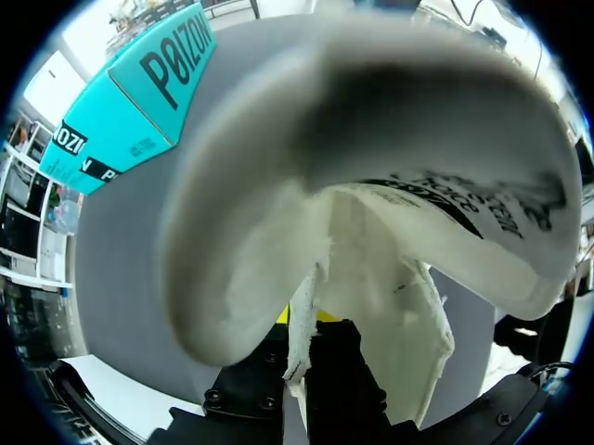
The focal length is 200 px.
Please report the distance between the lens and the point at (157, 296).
approximately 16.9 centimetres

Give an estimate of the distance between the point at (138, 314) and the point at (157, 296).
approximately 4.9 centimetres

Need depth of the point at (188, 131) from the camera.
approximately 22.1 centimetres

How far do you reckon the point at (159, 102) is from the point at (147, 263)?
approximately 20.1 centimetres

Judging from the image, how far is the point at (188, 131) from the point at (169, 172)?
approximately 6.8 centimetres

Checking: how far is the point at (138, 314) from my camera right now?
approximately 16.4 centimetres

